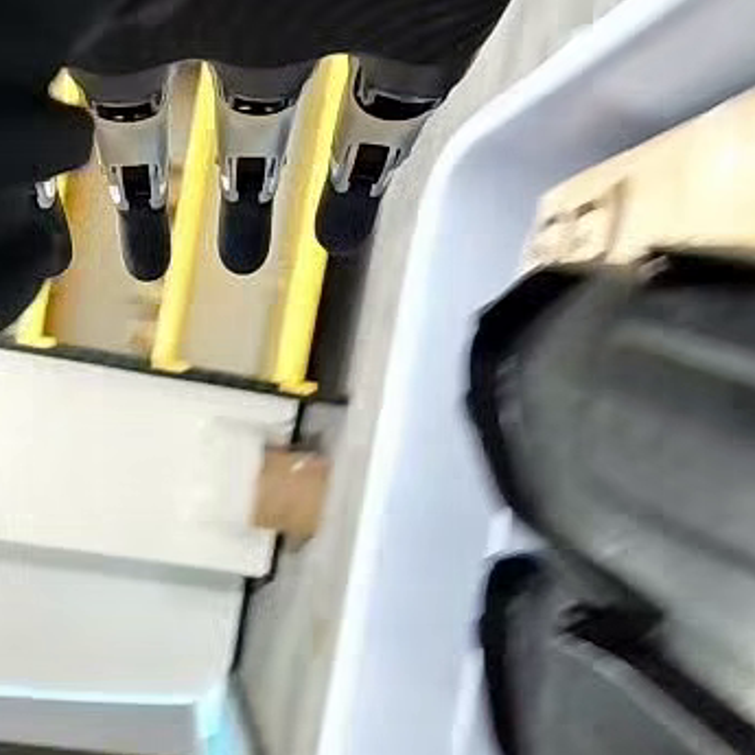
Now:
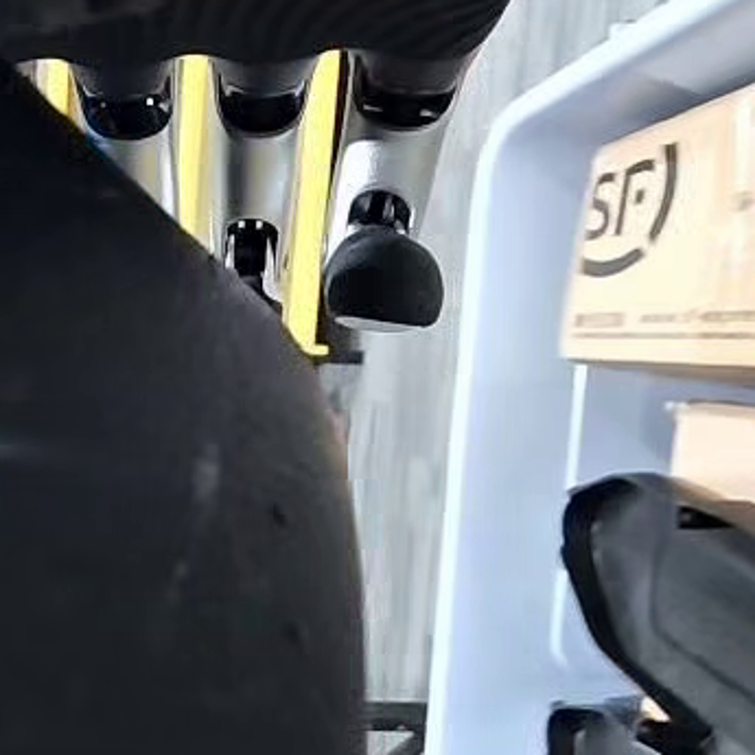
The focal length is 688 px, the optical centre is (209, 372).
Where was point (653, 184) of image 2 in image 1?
[599, 226]
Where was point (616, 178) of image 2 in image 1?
[563, 220]
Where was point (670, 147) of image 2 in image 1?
[620, 186]
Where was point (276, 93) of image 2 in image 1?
on the gripper
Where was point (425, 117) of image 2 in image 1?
on the gripper
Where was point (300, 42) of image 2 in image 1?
on the gripper
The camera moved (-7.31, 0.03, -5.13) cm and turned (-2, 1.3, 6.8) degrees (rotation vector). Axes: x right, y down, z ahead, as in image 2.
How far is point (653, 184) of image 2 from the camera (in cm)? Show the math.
Match in image 1: (599, 226)
Lens distortion: small
Corrected for the turn = (599, 226) rotated by (2, -1.3, -6.8) degrees = (561, 158)
Shift in x = 561 - 653 = -92 px
Pixels from centre = 561 - 209 = 352 px
Depth = (focal length · move right - pixels from centre · move ahead) / shift = (688 · (-7.31) - 352 · (-5.13)) / (-92) = (-5029.28 - (-1805.76)) / (-92) = -3223.52 / (-92) = 35.0 cm
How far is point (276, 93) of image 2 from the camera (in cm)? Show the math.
Match in image 1: it moves with the camera, so can't triangulate
Depth ≈ 12.4 cm
